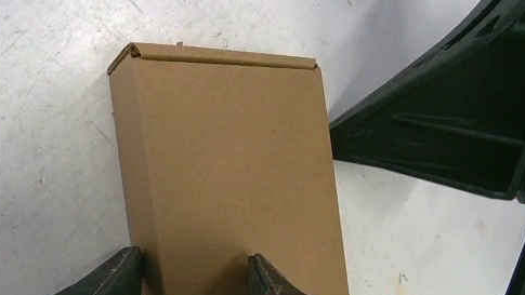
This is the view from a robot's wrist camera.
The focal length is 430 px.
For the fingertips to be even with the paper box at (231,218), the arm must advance 0.012 meters.
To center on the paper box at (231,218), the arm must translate right.
